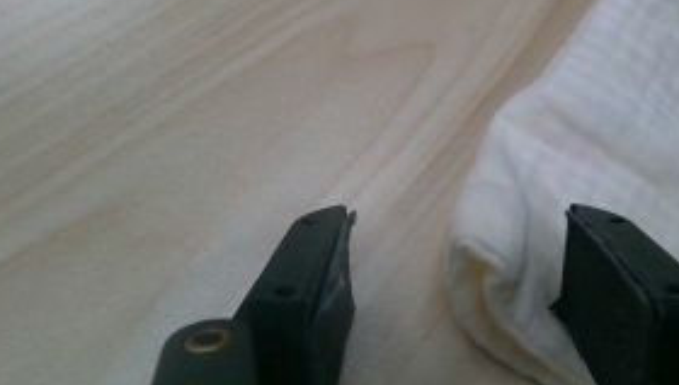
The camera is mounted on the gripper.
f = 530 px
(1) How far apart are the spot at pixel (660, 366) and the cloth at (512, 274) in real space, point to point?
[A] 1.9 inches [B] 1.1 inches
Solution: B
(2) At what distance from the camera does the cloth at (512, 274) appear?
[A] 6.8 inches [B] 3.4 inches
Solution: B
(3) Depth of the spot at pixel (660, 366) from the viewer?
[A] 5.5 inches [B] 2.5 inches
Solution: B
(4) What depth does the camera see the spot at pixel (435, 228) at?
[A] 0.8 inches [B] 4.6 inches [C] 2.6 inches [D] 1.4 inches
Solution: B
